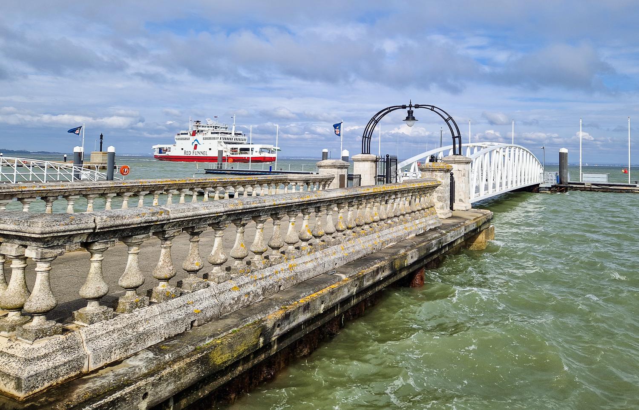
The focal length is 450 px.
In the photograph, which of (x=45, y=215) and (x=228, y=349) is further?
(x=228, y=349)

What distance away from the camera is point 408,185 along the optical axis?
908 cm

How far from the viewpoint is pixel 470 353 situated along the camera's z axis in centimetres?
605

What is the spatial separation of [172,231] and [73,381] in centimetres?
135

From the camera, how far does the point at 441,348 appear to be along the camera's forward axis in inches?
242

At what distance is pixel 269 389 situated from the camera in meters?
4.76

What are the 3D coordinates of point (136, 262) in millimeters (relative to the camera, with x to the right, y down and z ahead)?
(-1459, 461, 3574)

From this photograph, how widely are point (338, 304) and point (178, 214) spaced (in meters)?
2.75

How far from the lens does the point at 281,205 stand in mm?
5125

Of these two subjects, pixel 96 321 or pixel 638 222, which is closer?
pixel 96 321

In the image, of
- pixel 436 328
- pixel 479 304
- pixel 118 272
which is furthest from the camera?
pixel 479 304

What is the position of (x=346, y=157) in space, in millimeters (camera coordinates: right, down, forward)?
(1661, -2872, 27031)

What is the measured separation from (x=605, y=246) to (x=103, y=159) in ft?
117

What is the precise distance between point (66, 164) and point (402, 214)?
1971 cm

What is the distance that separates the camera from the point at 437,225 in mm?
10680

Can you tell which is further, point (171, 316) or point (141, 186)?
point (141, 186)

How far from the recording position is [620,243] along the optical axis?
15078 millimetres

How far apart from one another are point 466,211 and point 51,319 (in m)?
13.1

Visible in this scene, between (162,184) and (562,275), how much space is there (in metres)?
9.28

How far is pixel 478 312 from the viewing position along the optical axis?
7.78 m

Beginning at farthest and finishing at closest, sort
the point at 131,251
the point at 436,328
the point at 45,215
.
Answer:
the point at 436,328 → the point at 131,251 → the point at 45,215

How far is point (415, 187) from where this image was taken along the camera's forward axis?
930cm

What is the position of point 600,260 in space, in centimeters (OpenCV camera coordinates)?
(770, 152, 1224)
